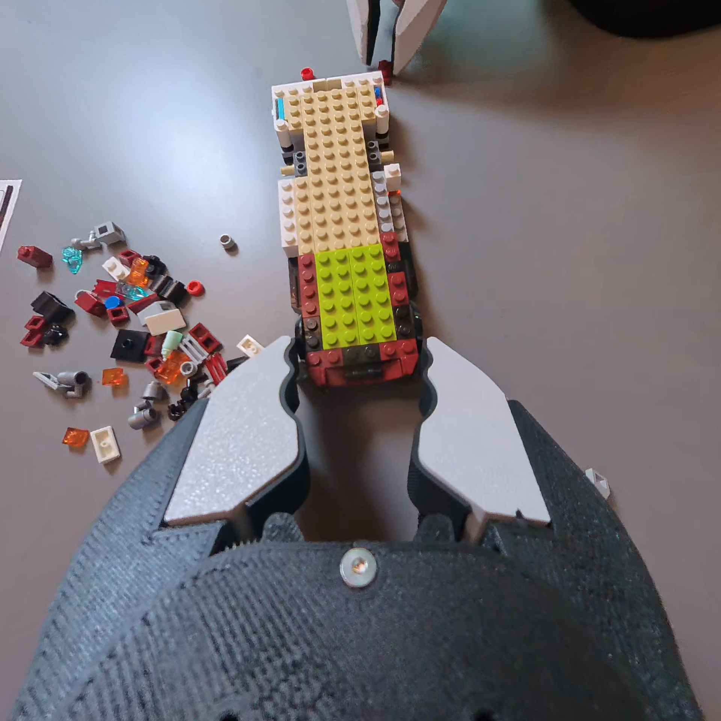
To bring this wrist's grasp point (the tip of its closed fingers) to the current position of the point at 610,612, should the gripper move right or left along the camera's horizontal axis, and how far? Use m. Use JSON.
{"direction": "right", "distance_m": 0.040}

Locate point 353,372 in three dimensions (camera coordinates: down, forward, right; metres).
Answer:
(0.005, 0.130, -0.003)

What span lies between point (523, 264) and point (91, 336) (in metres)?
0.235

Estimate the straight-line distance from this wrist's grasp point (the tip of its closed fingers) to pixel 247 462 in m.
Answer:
0.084

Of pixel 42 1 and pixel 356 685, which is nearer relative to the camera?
pixel 356 685

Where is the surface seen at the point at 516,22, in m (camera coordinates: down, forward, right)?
(-0.228, 0.204, 0.105)

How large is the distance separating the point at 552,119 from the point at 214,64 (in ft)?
0.740

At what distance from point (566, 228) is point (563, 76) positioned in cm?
11.1

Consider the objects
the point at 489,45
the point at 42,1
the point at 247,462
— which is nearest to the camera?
the point at 247,462

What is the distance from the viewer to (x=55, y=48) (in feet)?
0.717

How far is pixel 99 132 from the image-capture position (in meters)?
0.198

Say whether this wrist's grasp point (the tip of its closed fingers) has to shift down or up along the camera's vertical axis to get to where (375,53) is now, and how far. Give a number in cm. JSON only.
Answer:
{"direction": "up", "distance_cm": 19.8}

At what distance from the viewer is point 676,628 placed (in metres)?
0.120

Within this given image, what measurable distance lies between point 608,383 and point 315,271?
0.492 ft

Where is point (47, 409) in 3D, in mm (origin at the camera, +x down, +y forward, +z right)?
(25, 154, -159)

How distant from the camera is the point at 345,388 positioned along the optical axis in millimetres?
150

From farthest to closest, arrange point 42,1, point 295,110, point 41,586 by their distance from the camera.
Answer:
point 42,1 → point 295,110 → point 41,586

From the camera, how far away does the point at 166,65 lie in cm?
21.0

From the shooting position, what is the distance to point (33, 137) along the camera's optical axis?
199 millimetres

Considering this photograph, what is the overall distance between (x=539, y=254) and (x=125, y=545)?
19.8 centimetres

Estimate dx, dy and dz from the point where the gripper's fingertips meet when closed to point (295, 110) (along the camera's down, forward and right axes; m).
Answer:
(-0.131, 0.024, -0.036)

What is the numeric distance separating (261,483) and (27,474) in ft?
0.534

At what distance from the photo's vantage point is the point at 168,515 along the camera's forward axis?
61 mm

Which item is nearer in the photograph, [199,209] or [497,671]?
[497,671]

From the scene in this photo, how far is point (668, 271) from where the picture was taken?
0.514ft

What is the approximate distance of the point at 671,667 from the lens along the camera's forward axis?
0.142 ft
